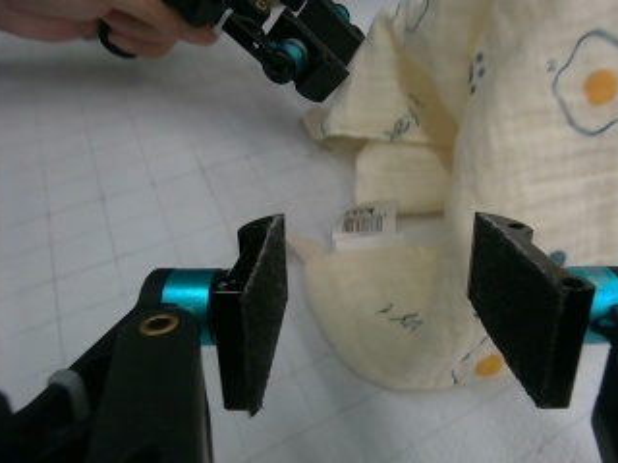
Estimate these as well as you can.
> What's the camera's distance to point 601,163? Measure in centimetres.
It's about 12.1 cm away.
> What is the depth value of point 481,363? Measure in centimetres.
It's about 13.6 cm away.
> How far back from the lens is point 128,108? Measure in centimetres.
25.2 cm or so.
